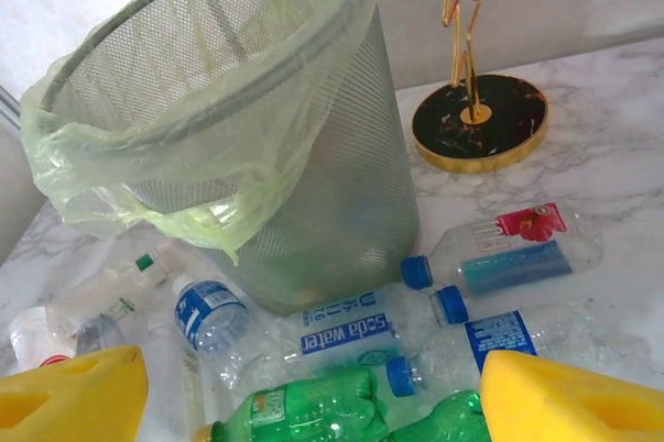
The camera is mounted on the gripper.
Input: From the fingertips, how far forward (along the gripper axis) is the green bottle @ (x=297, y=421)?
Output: 0.160 meters.
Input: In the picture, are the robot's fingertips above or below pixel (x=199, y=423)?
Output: Above.
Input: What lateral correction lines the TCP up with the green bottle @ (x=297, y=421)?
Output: 0.013 meters to the left.
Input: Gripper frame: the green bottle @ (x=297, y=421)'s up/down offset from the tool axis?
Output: 0.215 meters down.
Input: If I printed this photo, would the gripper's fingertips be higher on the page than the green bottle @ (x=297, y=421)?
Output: Yes.
